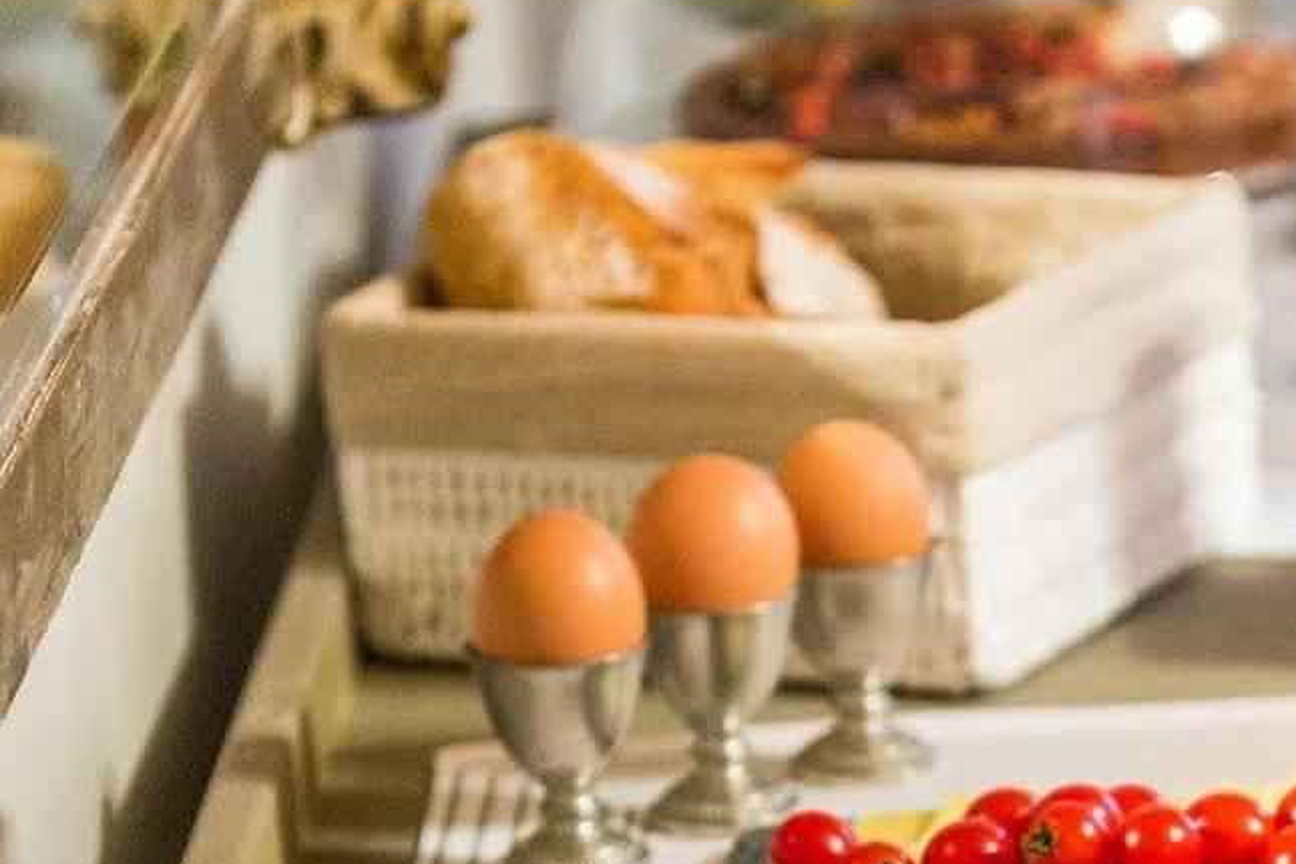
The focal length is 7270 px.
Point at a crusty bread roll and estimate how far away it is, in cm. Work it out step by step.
Location: (633, 234)
Endpoints: (428, 213), (869, 278)
Size in pixels = √((869 − 428)² + (278 − 213)²) = 446 px
True size ≈ 13.5 cm
Distance from the camera = focal length × true size ÷ size in pixels = 7270 × 13.5 ÷ 446 = 220.1 cm
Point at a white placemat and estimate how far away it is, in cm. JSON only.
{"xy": [975, 748], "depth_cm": 212.3}
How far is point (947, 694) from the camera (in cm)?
217.8
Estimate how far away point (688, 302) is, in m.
2.193
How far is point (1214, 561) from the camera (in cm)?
230.4
